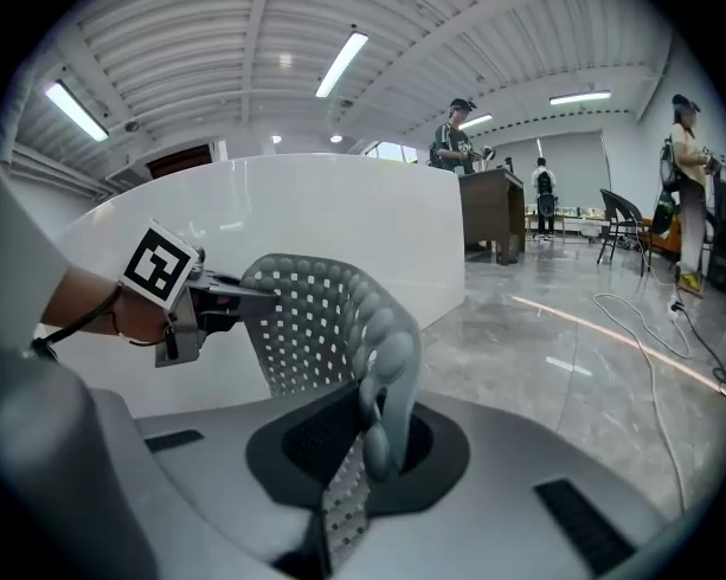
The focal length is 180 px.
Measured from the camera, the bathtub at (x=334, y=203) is thirty-eight centimetres away.
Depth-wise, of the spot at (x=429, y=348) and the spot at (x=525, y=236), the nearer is the spot at (x=429, y=348).
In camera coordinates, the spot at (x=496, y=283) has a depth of ninety-two centimetres.
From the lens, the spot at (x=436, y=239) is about sixty centimetres away.
